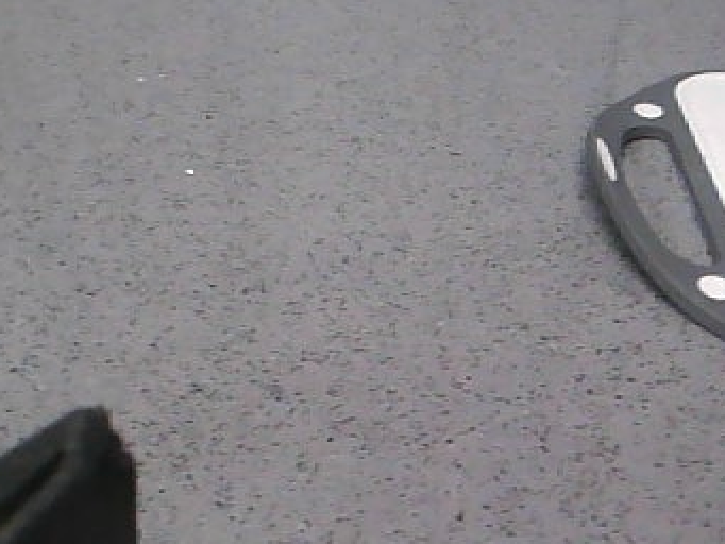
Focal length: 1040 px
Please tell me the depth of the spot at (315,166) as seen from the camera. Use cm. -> 50.4 cm.
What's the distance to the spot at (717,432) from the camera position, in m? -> 0.357 m.
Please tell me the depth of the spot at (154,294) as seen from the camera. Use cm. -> 42.8 cm.
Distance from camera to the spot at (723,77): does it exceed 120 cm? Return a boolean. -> False
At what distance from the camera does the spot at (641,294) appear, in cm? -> 42.0 cm.
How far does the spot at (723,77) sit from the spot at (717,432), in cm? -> 27.1 cm.
